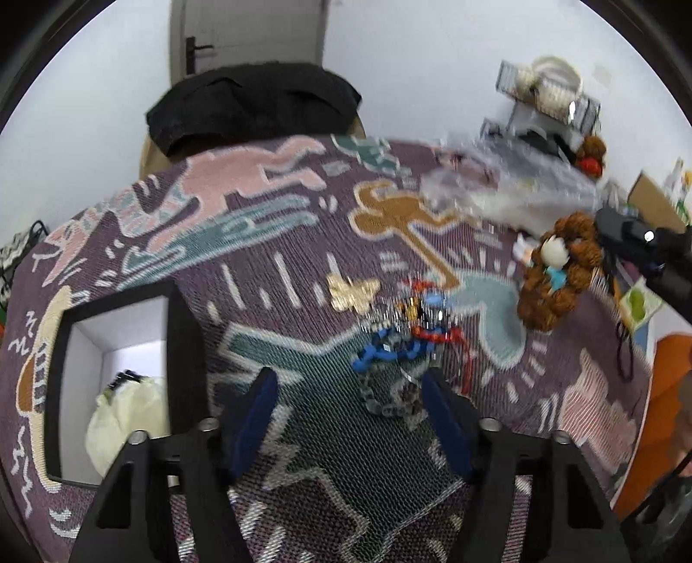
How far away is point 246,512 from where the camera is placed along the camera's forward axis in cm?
10.6

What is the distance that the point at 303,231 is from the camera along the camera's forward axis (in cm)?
25.3

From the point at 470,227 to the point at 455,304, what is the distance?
5.45 inches

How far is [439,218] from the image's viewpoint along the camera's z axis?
0.296m

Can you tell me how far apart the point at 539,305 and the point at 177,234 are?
337 mm

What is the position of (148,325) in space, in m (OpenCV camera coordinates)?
(-0.135, 0.016, 0.143)

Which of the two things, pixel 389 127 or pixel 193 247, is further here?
pixel 389 127

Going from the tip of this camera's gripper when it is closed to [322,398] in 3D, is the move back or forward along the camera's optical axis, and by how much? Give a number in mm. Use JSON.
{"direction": "forward", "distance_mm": 26}

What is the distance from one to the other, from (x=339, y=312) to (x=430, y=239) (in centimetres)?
13.8

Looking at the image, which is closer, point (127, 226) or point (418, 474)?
point (418, 474)

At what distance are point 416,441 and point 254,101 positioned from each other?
617mm

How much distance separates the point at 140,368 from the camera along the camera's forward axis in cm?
14.4

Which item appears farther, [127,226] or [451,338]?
[127,226]

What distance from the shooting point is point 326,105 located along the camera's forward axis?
44.6 cm

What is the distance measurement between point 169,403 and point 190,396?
2.6cm

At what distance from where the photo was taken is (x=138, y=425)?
0.348ft

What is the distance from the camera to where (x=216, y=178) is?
11.49 inches

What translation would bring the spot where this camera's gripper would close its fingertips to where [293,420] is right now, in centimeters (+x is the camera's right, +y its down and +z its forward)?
(-3.2, 3.6, 1.5)

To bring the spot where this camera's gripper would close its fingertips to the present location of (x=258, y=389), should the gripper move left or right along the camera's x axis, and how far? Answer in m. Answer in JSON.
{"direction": "left", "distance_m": 0.033}

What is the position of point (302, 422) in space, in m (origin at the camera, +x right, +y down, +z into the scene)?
(-0.027, 0.072, 0.145)

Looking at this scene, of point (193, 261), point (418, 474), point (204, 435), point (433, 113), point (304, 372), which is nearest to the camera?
point (204, 435)

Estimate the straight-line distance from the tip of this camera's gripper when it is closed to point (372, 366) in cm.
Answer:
4.7

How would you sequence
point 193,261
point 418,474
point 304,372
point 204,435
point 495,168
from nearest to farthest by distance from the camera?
point 204,435, point 418,474, point 304,372, point 193,261, point 495,168

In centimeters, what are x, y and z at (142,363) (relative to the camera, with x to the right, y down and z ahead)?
(-14.9, 4.5, 14.7)

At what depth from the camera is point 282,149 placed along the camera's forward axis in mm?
326

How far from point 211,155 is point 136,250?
16.2 cm

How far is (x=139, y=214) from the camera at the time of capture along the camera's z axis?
256mm
